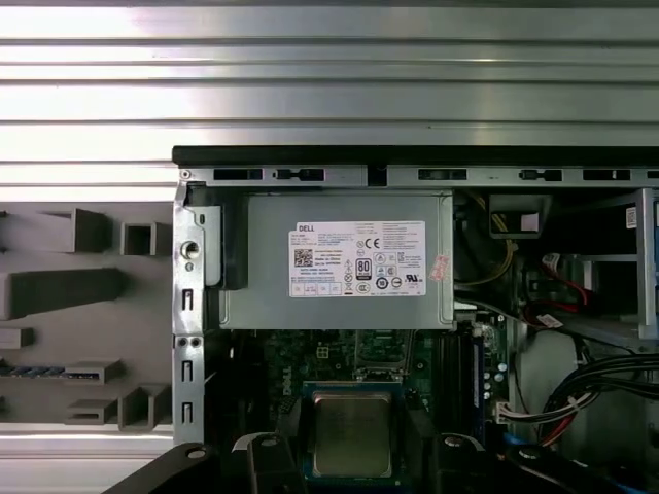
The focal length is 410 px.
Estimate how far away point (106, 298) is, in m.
0.37
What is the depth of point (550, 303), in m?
0.33
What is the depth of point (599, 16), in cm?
39.5
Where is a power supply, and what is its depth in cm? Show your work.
Pixel: (350, 262)
Edge pixels: (245, 260), (435, 259)
Size in pixels = √((435 - 245)² + (260 - 259)²) = 190 px
True size ≈ 10.8 cm
Depth = focal length × true size / size in pixels = 410 × 10.8 / 190 = 23.3 cm
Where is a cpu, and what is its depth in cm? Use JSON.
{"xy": [350, 433], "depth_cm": 14.9}
